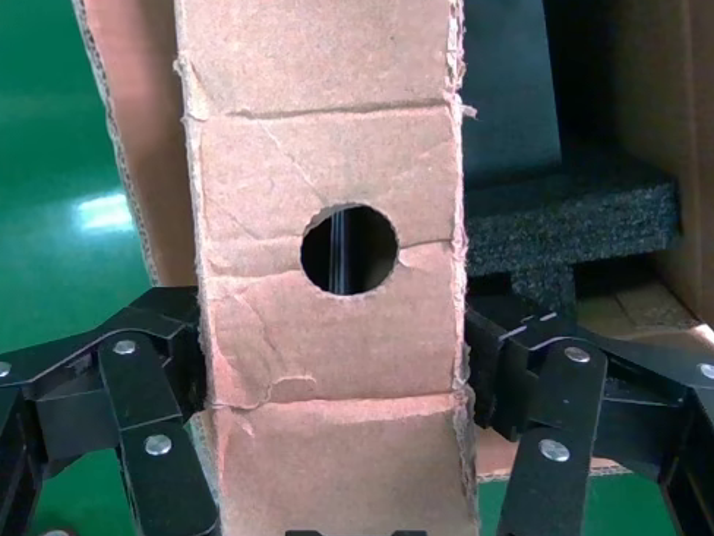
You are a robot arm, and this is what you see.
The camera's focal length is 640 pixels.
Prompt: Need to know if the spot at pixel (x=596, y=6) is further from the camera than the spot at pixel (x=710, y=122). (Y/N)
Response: Y

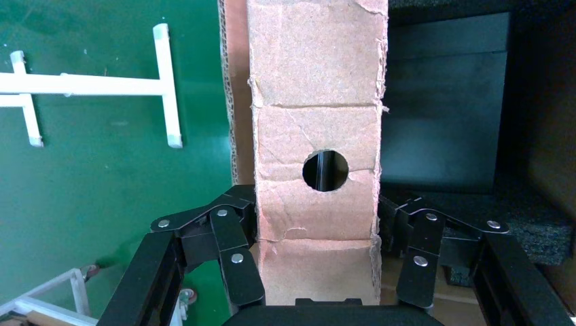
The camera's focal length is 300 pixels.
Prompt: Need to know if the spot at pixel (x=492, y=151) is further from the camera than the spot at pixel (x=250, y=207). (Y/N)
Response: Y

